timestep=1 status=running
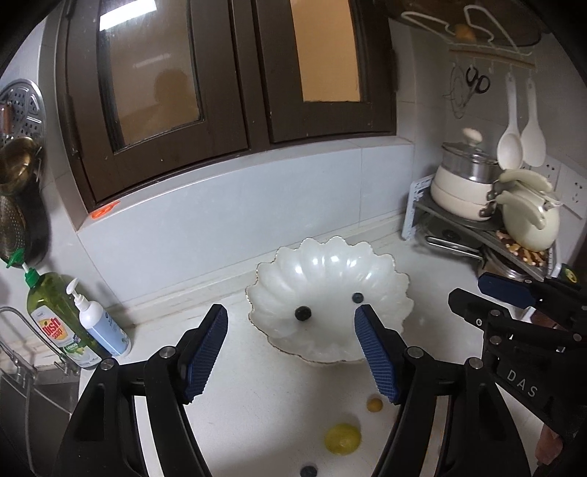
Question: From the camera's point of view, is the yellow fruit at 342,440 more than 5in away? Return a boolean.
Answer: True

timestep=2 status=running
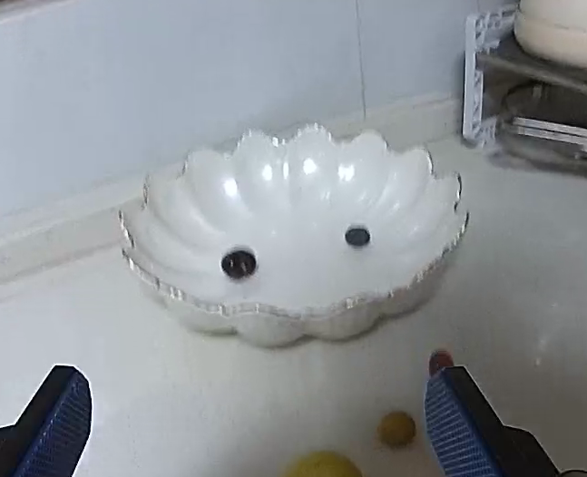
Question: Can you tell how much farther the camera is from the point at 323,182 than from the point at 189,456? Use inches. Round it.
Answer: 9

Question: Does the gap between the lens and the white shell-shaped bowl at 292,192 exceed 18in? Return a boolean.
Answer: True

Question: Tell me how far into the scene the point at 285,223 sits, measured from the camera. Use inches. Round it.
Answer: 21

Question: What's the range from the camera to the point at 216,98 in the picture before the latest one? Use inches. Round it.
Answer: 13

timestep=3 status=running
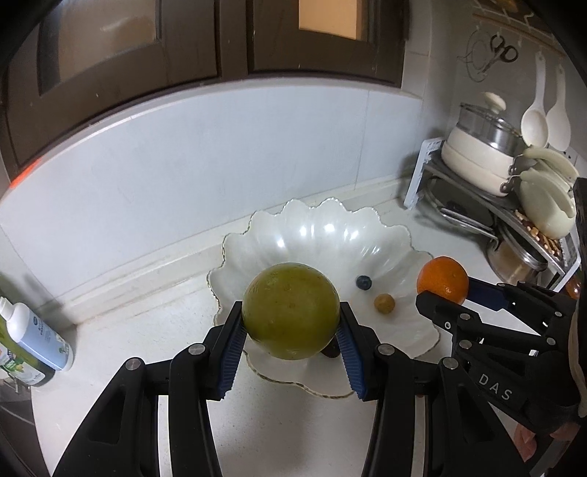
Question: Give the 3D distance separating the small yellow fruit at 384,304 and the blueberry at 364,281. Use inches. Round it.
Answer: 2

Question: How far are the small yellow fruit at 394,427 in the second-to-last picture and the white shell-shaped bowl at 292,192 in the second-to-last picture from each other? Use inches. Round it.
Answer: 12

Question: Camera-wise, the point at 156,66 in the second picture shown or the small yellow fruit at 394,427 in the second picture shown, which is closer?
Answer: small yellow fruit at 394,427 in the second picture shown

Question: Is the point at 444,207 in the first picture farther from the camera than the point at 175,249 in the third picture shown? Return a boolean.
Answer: True

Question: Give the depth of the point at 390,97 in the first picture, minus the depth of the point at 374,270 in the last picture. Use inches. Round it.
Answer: 5

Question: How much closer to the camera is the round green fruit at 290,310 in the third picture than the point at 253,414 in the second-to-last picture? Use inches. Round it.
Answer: 11

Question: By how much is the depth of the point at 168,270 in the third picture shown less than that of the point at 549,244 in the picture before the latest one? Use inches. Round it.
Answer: 8

